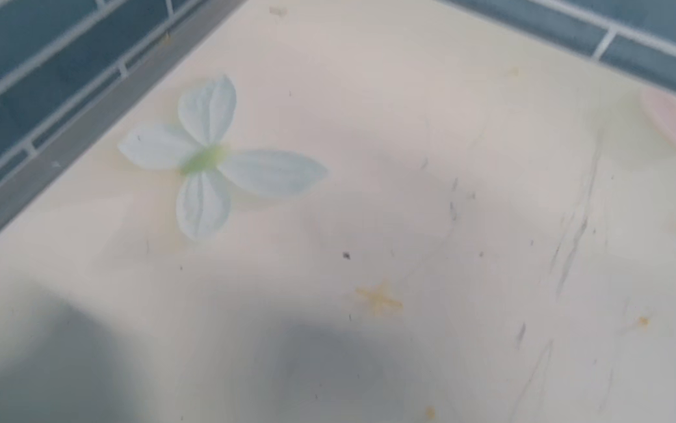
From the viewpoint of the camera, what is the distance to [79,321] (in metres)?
0.195

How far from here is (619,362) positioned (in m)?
0.215

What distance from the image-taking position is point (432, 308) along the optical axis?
0.218m

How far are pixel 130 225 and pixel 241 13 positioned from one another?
0.590 feet

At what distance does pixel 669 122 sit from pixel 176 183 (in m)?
0.333

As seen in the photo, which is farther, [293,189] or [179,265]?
[293,189]

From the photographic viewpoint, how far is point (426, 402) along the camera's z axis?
0.195m

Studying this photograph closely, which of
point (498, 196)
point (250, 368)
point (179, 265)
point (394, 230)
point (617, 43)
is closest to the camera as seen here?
point (250, 368)

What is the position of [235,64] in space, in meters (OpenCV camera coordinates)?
(-0.070, -0.092, 0.294)

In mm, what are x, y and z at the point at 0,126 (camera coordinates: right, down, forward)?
(-215, -51, 273)

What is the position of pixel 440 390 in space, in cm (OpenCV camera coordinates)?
(4.6, 7.6, 19.7)

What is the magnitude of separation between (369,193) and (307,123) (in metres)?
0.060

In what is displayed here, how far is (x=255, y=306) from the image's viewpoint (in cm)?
20.8

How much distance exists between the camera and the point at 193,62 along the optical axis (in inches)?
11.43

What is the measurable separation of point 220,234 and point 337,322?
74 mm

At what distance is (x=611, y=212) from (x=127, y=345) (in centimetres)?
27.2

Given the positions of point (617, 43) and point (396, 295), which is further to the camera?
point (617, 43)

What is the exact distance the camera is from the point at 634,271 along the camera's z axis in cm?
24.3

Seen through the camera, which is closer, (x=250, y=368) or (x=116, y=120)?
(x=250, y=368)

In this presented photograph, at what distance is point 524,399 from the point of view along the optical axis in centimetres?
20.0

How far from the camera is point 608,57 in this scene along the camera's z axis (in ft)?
1.153

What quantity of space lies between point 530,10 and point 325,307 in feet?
0.955

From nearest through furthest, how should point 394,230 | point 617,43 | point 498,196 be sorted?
point 394,230 → point 498,196 → point 617,43
